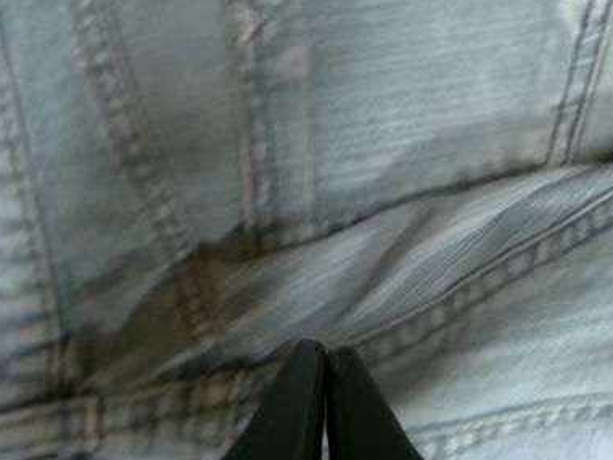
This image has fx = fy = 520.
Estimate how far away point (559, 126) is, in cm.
18.1
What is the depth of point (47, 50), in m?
0.15
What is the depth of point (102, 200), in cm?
16.1
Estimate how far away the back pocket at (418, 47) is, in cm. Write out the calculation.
Real span ≈ 12.4 cm
Edge pixels: (240, 70), (606, 23)
Apparent span = √((606 − 240)² + (70 − 23)²) = 369 px
Depth = focal length × real span / apparent span = 520 × 12.4 / 369 = 17.5 cm
